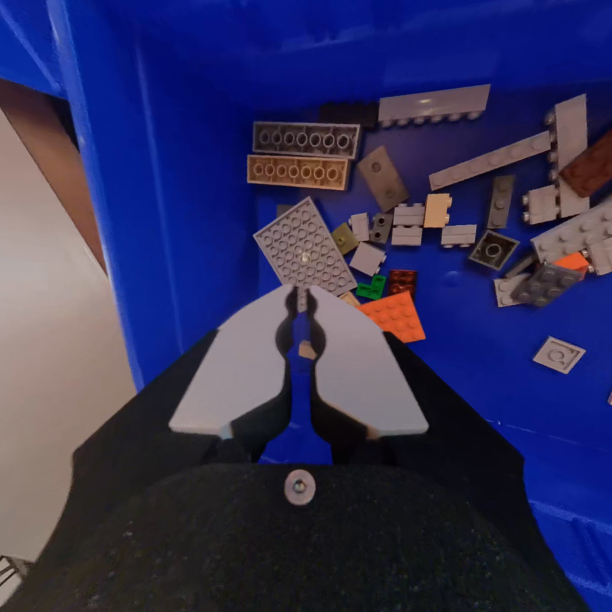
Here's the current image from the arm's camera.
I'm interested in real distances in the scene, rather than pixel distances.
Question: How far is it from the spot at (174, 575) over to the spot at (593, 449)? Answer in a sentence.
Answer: The segment joining the spot at (174, 575) and the spot at (593, 449) has a length of 22.9 centimeters.

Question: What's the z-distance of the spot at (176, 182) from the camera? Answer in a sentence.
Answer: Seen from the camera, the spot at (176, 182) lies at a depth of 12.6 centimeters.

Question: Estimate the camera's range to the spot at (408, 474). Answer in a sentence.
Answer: Judging by eye, the spot at (408, 474) is 5.1 centimeters from the camera.

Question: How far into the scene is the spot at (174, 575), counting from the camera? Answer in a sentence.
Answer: From where the picture was taken, the spot at (174, 575) is about 3.9 centimeters away.

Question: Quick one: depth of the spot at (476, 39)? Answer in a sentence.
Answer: The spot at (476, 39) appears at a camera distance of 9.6 centimeters.

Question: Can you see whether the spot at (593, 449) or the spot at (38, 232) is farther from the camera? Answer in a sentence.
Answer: Checking the spot at (593, 449) against the spot at (38, 232), the farther from the camera turns out to be the spot at (38, 232).

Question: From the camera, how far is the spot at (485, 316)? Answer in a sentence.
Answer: The distance from the camera to the spot at (485, 316) is 15.6 centimeters.

